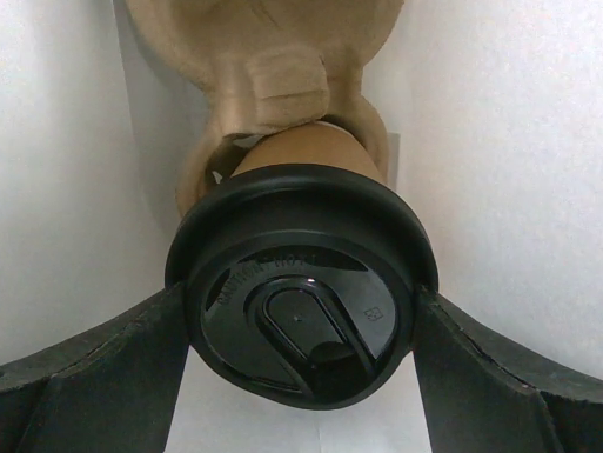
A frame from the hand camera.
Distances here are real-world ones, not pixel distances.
### Can you measure pixel (526, 370) to pixel (308, 195)?
around 0.071m

### Could you figure out which of pixel (104, 177) and pixel (158, 320) is farther away?
pixel (104, 177)

### Say the depth of pixel (526, 370).
around 0.078m

